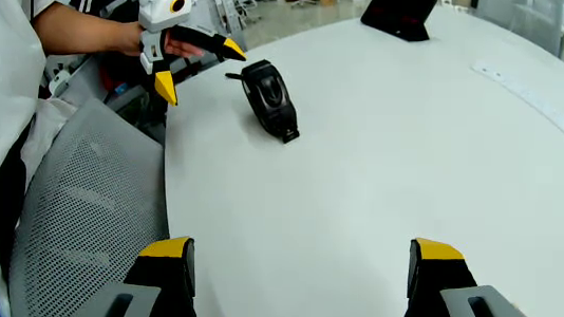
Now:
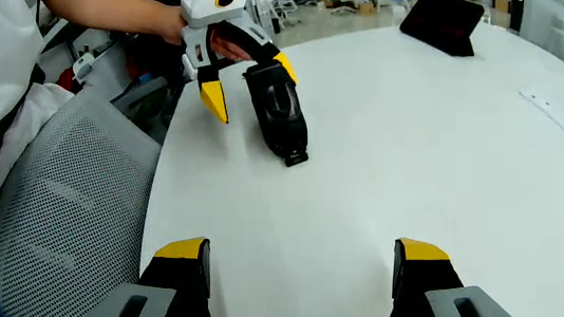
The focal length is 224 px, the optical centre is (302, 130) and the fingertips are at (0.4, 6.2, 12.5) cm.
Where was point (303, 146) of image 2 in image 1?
[295, 126]
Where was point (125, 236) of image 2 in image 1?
[149, 231]
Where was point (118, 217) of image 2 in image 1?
[140, 214]
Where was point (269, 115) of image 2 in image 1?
[267, 104]
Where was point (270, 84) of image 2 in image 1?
[266, 79]
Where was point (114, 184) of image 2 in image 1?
[130, 184]
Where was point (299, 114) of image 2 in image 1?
[288, 101]
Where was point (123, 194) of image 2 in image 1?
[140, 194]
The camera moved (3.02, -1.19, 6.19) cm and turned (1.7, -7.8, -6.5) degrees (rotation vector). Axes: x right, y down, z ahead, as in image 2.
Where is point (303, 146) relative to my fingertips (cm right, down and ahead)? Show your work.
Same point in image 1: (295, 126)
Lens distortion: small
With the camera's turn undone = (295, 126) rotated by (-1.7, 7.8, 6.5) degrees = (326, 134)
Shift in x = 326 - 303 = 23 px
Pixels from centre = 326 - 302 = 24 px
Depth = (focal length × move right - pixels from centre × move ahead) / shift = (224 × 3.02 - 24 × 6.19) / 23 = (676.48 - 148.56) / 23 = 527.92 / 23 = 23.0 cm
Right of the camera = (x - centre x) × depth / focal length = (303 - 302) × 23.0 / 224 = 0.1 cm
Down from the camera = (y - centre y) × depth / focal length = (146 - 130) × 23.0 / 224 = 1.6 cm
Offset = (right, down, depth) - fingertips = (0.1, 1.6, 23.0) - (0.4, 6.2, 12.5) = (-0.3, -4.6, 10.5) cm
Would closing now pinch that exact spot? no
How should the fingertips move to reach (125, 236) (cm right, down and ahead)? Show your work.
Same point in image 1: (149, 231)
Lens distortion: too large to triangulate
Depth ≈ 18.2 cm
Right of the camera ≈ -21.1 cm
Down from the camera ≈ 12.6 cm
Offset = (right, down, depth) - fingertips = (-21.1, 12.6, 18.2) - (0.4, 6.2, 12.5) = (-21.5, 6.4, 5.7) cm
Would closing now pinch that exact spot? no
